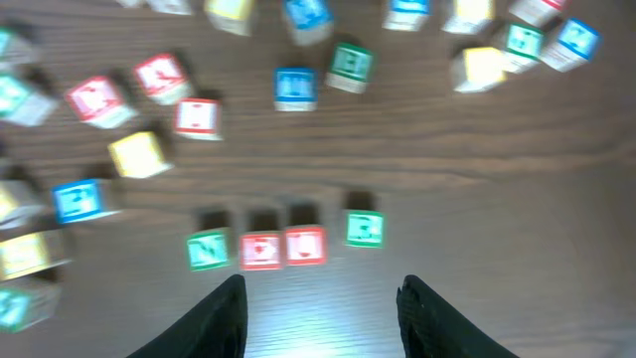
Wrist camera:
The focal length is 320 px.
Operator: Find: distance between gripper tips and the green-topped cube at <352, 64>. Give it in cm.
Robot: 23.2 centimetres
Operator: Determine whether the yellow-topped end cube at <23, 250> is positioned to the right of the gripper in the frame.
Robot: No
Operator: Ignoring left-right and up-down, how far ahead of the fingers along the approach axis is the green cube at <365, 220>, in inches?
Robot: 6.4 inches
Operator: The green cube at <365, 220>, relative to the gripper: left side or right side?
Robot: Right
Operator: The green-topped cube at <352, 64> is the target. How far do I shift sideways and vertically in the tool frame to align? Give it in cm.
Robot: 2.8 centimetres to the right; 3.8 centimetres up
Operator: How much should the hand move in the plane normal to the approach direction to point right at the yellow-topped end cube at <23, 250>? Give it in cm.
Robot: 23.6 centimetres to the left; 9.1 centimetres down
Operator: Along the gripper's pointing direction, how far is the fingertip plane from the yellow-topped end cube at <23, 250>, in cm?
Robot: 13.3 centimetres
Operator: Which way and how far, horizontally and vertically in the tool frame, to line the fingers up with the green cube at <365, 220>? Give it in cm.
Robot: 3.9 centimetres to the right; 8.1 centimetres down
